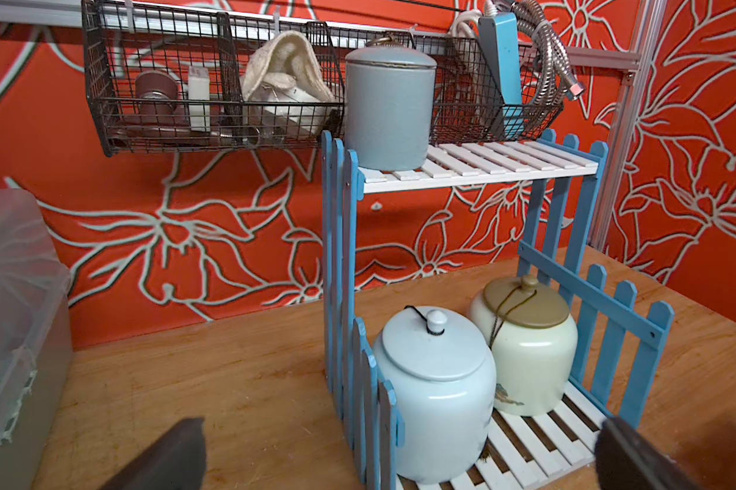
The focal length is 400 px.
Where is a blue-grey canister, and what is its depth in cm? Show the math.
Location: (391, 72)
Edge pixels: (346, 103), (432, 109)
Size in pixels = sqrt((432 - 346)**2 + (109 - 103)**2) = 86 px
Real size ~ 7.2 cm
Depth = focal length * real size / size in pixels = 400 * 7.2 / 86 = 33.5 cm
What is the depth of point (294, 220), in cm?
61.8
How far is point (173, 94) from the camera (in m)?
0.399
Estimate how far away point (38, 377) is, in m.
0.367
